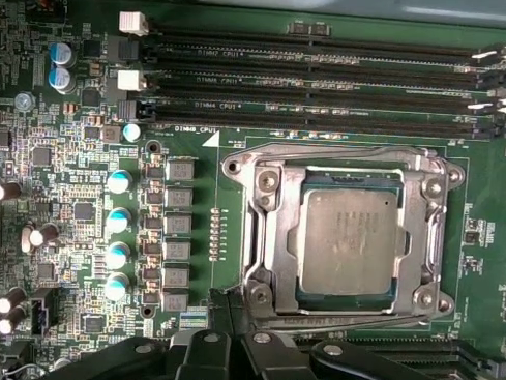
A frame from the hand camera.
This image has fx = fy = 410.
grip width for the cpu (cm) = 4.1
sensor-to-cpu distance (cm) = 16.6
